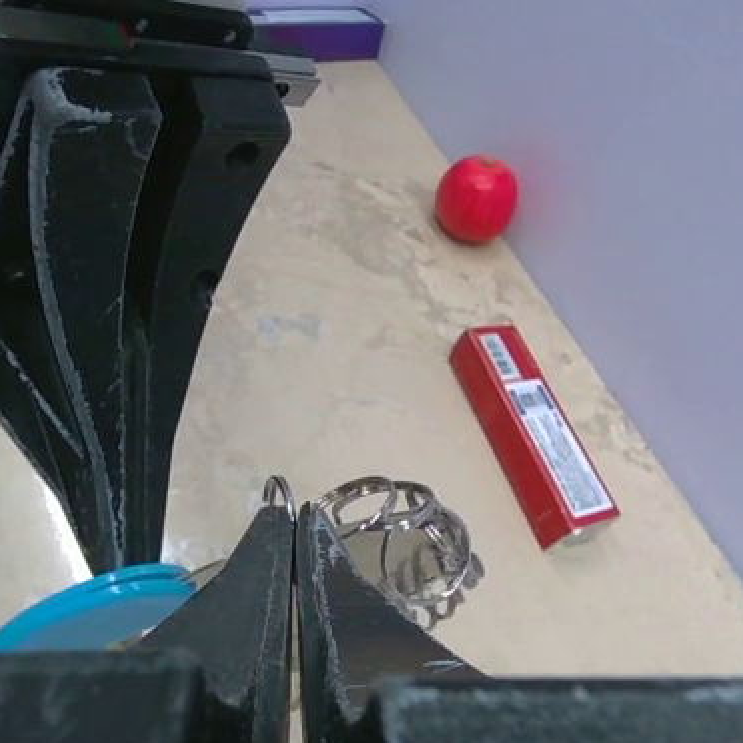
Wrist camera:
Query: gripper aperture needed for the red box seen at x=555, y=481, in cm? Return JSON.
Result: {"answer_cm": 5.9}
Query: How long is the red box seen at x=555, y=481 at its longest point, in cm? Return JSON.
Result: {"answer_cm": 18.8}
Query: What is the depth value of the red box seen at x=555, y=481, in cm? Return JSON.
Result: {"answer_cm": 59.0}
